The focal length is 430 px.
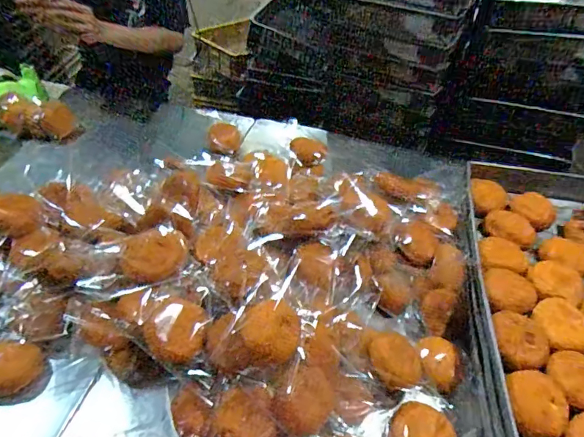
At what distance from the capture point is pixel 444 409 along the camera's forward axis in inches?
26.85

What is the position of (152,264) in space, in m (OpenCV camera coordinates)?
(-0.227, 0.074, 0.704)

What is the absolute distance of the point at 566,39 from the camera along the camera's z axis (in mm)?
1122

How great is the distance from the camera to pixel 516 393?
0.602m

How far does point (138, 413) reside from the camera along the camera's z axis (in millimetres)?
671

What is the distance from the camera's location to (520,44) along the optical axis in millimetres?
1181

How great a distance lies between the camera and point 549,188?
3.097ft

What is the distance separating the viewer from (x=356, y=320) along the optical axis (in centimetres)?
74.7

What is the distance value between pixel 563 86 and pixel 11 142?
1524mm

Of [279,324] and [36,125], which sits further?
[36,125]

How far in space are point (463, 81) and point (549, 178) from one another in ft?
1.525

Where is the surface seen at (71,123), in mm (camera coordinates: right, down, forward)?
(-609, -263, 1200)

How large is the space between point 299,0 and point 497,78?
0.859 metres

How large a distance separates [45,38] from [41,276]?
1225 millimetres

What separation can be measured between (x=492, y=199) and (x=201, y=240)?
634mm

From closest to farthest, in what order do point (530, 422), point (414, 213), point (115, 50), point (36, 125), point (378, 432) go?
point (530, 422)
point (378, 432)
point (414, 213)
point (36, 125)
point (115, 50)

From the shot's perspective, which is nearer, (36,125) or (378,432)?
(378,432)

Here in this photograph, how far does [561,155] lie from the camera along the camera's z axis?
122.4cm

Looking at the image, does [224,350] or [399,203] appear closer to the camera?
[224,350]

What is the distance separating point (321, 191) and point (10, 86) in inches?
36.21

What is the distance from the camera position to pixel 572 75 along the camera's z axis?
1.146 meters

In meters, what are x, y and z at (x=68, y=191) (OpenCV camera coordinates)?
(-0.441, -0.053, 0.857)

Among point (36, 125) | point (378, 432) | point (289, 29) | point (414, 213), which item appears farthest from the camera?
point (289, 29)
